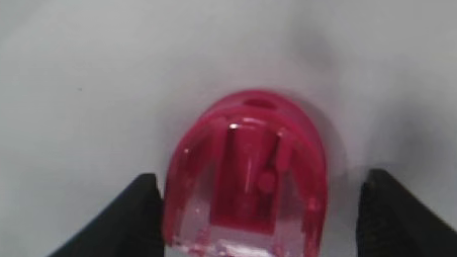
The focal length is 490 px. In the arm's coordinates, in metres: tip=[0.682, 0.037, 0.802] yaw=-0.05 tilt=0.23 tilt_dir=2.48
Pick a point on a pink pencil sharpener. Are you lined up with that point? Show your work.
Pink pencil sharpener: at (243, 180)
Spot straight below the gripper: (256, 185)
Gap right in the image ≈ -0.001 m
Gap up in the image ≈ 0.006 m
Image right, in the arm's axes = (cos(yaw), sin(yaw)) = (cos(-0.05), sin(-0.05)) = (0.999, -0.050)
Image up, in the arm's axes = (-sin(yaw), cos(yaw)) = (0.050, 0.999)
Move = gap right * image right + gap up * image up = -0.001 * (0.999, -0.050) + 0.006 * (0.050, 0.999) = (-0.001, 0.006) m
Target = tip + move = (0.682, 0.037) + (-0.001, 0.006) = (0.681, 0.043) m
Distance to move = sqrt((-0.001)^2 + 0.006^2) = 0.006 m
Lined up (within 0.02 m)? 0.006 < 0.02, so yes
